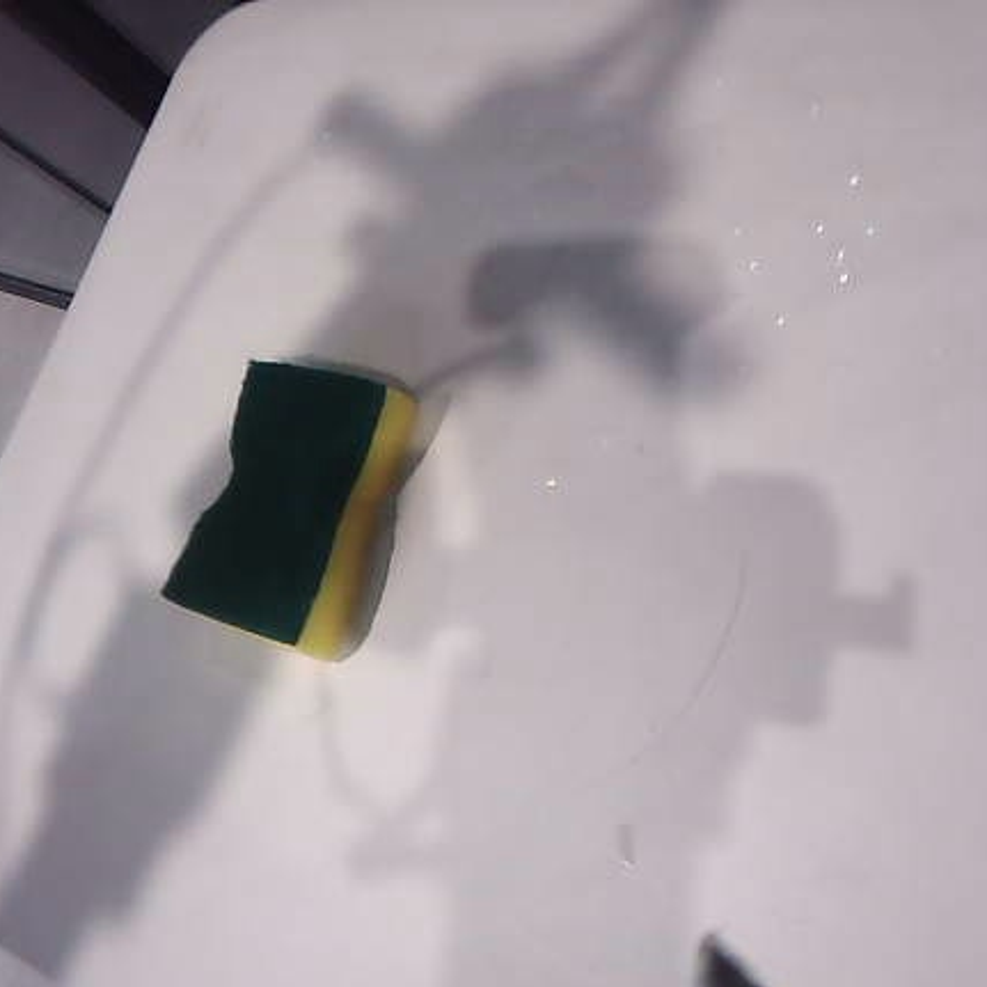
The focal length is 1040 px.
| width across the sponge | 2.8 in |
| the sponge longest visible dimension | 4.2 in |
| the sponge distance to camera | 15.3 in |
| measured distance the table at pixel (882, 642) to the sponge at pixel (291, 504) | 8.2 in |
